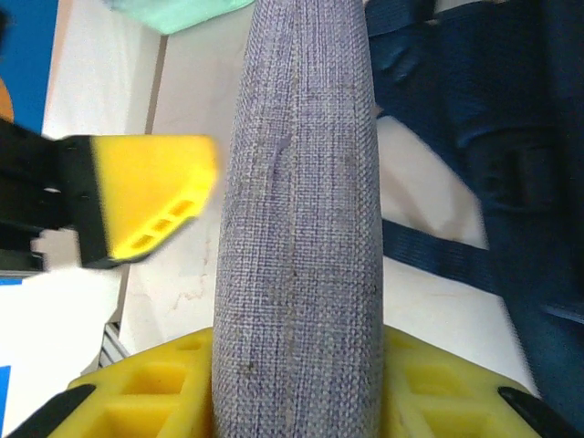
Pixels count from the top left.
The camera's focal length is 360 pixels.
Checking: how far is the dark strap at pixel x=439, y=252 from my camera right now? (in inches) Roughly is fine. Somewhere near 9 in.
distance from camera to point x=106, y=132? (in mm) Roughly 539 mm from the viewpoint.
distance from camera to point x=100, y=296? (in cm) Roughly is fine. The depth is 59 cm.
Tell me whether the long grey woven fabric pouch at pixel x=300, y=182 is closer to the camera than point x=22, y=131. yes
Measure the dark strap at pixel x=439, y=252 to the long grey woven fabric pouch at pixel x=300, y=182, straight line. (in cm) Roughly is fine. About 19 cm, straight-line.
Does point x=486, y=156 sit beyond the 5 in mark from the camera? yes
